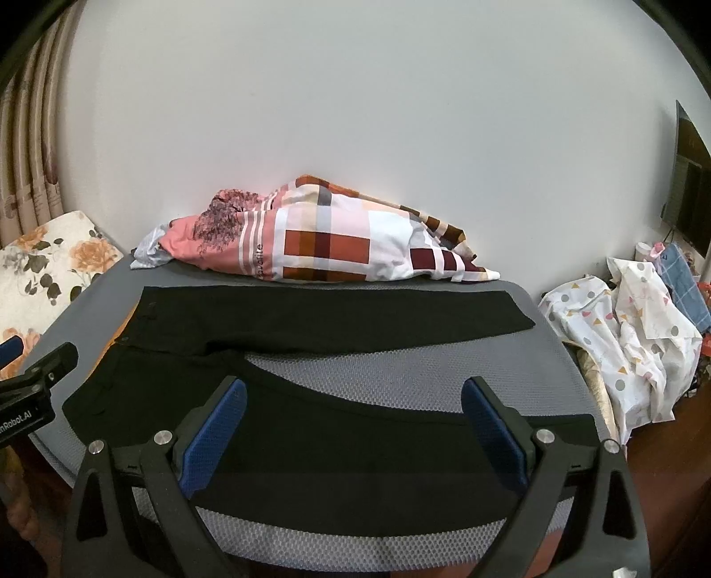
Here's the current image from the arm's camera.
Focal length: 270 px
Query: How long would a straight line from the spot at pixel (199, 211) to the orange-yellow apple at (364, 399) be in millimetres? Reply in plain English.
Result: I can't spot any orange-yellow apple.
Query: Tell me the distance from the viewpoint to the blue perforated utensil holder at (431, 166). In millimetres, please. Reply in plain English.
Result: I don't see a blue perforated utensil holder.
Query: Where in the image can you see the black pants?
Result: (311, 325)
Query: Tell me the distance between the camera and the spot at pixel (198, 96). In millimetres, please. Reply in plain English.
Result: Measured from the camera, the spot at pixel (198, 96) is 459 mm away.
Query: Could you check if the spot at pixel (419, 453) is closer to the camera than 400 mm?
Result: Yes
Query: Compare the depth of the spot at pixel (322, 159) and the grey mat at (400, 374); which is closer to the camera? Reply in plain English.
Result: In the comparison between the spot at pixel (322, 159) and the grey mat at (400, 374), the closer to the camera is the grey mat at (400, 374).
